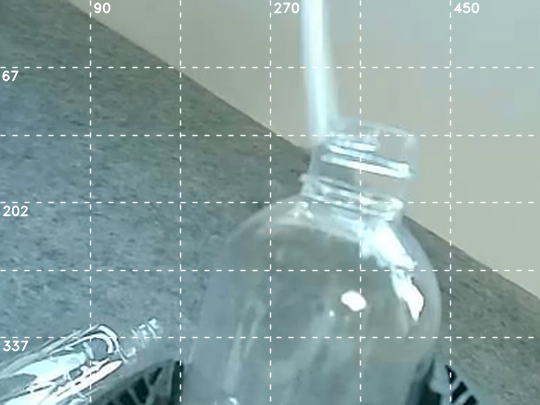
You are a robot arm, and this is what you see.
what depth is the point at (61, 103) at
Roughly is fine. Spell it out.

eighteen inches

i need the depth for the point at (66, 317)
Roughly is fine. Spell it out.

eleven inches

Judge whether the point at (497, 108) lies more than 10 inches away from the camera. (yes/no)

yes

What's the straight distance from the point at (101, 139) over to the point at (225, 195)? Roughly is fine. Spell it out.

three inches

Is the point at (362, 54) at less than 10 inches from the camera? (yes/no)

no

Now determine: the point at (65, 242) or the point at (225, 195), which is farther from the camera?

the point at (225, 195)

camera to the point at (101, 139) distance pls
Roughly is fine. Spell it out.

seventeen inches

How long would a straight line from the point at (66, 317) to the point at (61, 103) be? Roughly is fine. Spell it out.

eight inches

